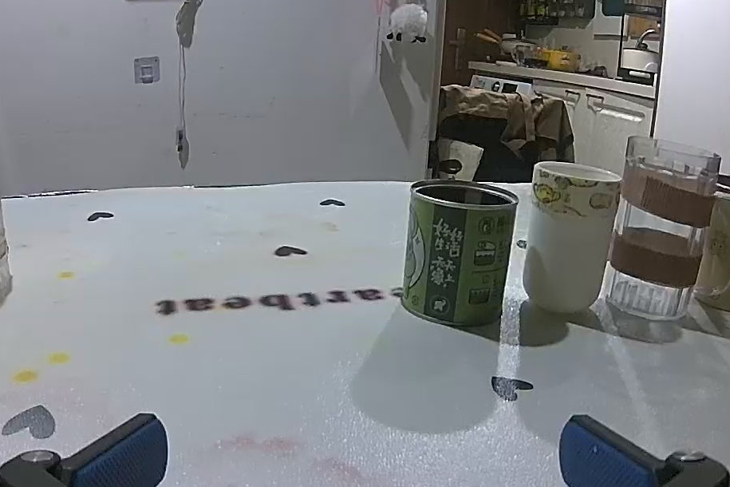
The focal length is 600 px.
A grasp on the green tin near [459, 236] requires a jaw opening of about 6.8 centimeters.
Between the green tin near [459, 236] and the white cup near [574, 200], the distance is 8.4 centimeters.
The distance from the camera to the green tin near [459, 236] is 36.7 centimeters.
